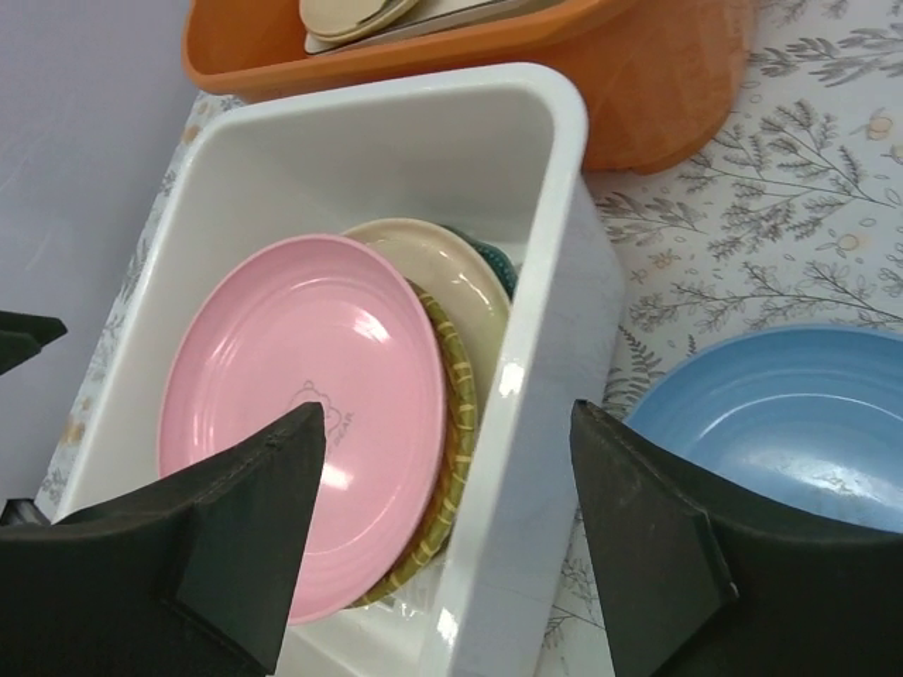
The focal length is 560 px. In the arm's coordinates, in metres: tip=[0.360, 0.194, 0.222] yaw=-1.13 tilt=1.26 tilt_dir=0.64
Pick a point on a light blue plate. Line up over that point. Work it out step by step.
Light blue plate: pixel (792, 412)
Where the gripper would land: (516, 438)
Gap right in the image ≈ 0.079 m
Gap up in the image ≈ 0.029 m
Image right, in the arm's axes = (cos(yaw), sin(yaw)) = (cos(-1.13), sin(-1.13)) = (0.427, -0.904)
Image up, in the arm's axes = (-sin(yaw), cos(yaw)) = (0.904, 0.427)
Move = gap right × image right + gap up × image up = 0.079 × (0.427, -0.904) + 0.029 × (0.904, 0.427) = (0.060, -0.059) m
Goal = tip + move = (0.360, 0.194) + (0.060, -0.059) = (0.420, 0.135) m
Distance to move = √(0.060² + (-0.059)²) = 0.084 m
Lined up before the move (within 0.02 m)? 0.084 ≥ 0.02, so no
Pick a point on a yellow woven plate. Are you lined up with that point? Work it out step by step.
Yellow woven plate: pixel (433, 529)
Where the gripper would land: (516, 438)
Gap right in the image ≈ -0.065 m
Gap up in the image ≈ -0.028 m
Image right, in the arm's axes = (cos(yaw), sin(yaw)) = (cos(-1.13), sin(-1.13)) = (0.427, -0.904)
Image up, in the arm's axes = (-sin(yaw), cos(yaw)) = (0.904, 0.427)
Move = gap right × image right + gap up × image up = -0.065 × (0.427, -0.904) + (-0.028) × (0.904, 0.427) = (-0.053, 0.047) m
Goal = tip + move = (0.360, 0.194) + (-0.053, 0.047) = (0.307, 0.241) m
Distance to move = √((-0.053)² + 0.047²) = 0.071 m
Lined up (within 0.02 m)? 0.071 ≥ 0.02, so no
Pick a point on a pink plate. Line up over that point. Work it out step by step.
Pink plate: pixel (315, 320)
Where the gripper would land: (516, 438)
Gap right in the image ≈ -0.147 m
Gap up in the image ≈ 0.087 m
Image right, in the arm's axes = (cos(yaw), sin(yaw)) = (cos(-1.13), sin(-1.13)) = (0.427, -0.904)
Image up, in the arm's axes = (-sin(yaw), cos(yaw)) = (0.904, 0.427)
Move = gap right × image right + gap up × image up = -0.147 × (0.427, -0.904) + 0.087 × (0.904, 0.427) = (0.016, 0.170) m
Goal = tip + move = (0.360, 0.194) + (0.016, 0.170) = (0.376, 0.364) m
Distance to move = √(0.016² + 0.170²) = 0.171 m
Lined up before the move (within 0.02 m)? 0.171 ≥ 0.02, so no
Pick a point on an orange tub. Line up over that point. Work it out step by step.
Orange tub: pixel (656, 66)
Where the gripper would land: (516, 438)
Gap right in the image ≈ 0.052 m
Gap up in the image ≈ 0.181 m
Image right, in the arm's axes = (cos(yaw), sin(yaw)) = (cos(-1.13), sin(-1.13)) = (0.427, -0.904)
Image up, in the arm's axes = (-sin(yaw), cos(yaw)) = (0.904, 0.427)
Move = gap right × image right + gap up × image up = 0.052 × (0.427, -0.904) + 0.181 × (0.904, 0.427) = (0.186, 0.030) m
Goal = tip + move = (0.360, 0.194) + (0.186, 0.030) = (0.546, 0.224) m
Distance to move = √(0.186² + 0.030²) = 0.188 m
Lined up before the move (within 0.02 m)? 0.188 ≥ 0.02, so no
